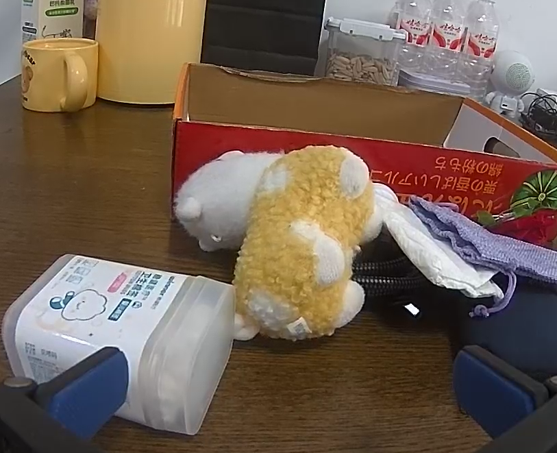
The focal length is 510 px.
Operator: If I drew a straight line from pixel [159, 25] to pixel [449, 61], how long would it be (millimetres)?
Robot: 487 mm
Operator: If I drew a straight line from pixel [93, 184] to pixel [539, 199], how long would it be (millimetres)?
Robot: 362 mm
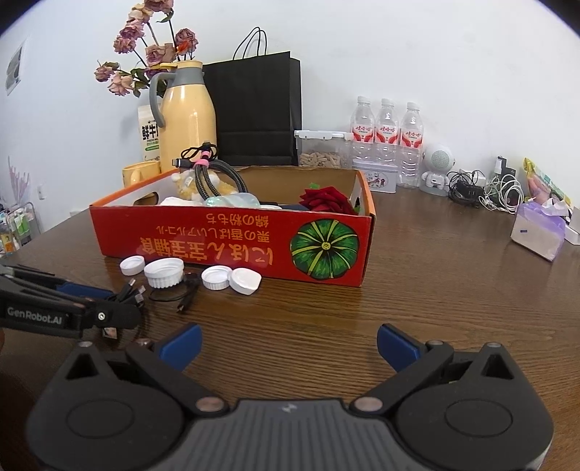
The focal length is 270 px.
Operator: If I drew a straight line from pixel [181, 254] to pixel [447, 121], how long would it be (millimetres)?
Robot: 708 mm
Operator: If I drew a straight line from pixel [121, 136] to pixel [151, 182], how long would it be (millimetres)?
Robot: 695 mm
